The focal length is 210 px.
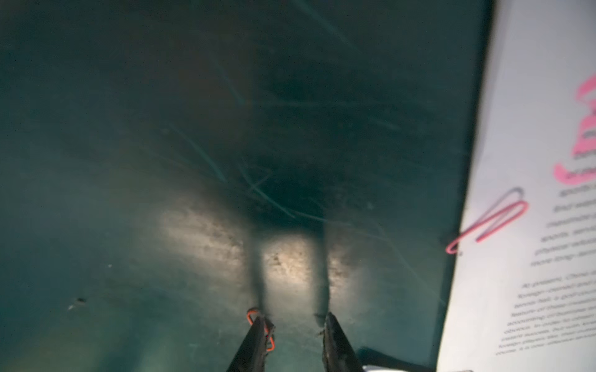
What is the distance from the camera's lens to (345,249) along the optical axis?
0.08 metres

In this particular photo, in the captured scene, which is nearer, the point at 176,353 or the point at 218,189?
the point at 218,189

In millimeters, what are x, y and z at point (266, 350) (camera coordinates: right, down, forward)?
(-13, 65, 97)

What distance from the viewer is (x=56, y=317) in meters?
0.10

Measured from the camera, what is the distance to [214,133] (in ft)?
0.20

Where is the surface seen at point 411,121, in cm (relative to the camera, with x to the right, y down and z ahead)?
(3.4, -2.2, 6.1)

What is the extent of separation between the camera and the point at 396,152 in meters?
0.07

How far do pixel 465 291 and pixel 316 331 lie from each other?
7.1 cm

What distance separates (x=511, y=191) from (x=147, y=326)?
159 millimetres

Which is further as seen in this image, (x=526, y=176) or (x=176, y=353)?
(x=176, y=353)

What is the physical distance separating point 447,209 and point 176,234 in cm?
9.8

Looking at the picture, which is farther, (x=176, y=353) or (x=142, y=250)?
(x=176, y=353)

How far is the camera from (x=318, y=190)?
0.07m

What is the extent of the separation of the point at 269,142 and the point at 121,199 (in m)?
0.05

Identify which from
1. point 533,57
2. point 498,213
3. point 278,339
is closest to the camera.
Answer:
point 533,57

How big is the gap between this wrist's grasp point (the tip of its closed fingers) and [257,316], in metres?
0.02

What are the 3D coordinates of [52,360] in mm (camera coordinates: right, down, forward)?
(-129, 78, 110)

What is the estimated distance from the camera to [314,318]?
0.10 m

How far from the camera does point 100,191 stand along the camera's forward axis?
68 millimetres

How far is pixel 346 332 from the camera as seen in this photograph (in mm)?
106

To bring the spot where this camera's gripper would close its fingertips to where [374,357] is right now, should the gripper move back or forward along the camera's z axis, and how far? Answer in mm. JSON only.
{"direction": "forward", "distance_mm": 22}

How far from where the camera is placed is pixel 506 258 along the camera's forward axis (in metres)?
0.09

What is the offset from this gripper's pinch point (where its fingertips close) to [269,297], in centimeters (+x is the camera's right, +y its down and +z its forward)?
(-1.1, -1.1, -0.2)

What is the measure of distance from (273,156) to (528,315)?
0.473 ft

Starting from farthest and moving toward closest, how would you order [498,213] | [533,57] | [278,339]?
[278,339], [498,213], [533,57]

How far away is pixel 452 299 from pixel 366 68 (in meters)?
0.10

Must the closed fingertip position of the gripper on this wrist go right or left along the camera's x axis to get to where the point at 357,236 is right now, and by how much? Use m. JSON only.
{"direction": "right", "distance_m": 0.024}
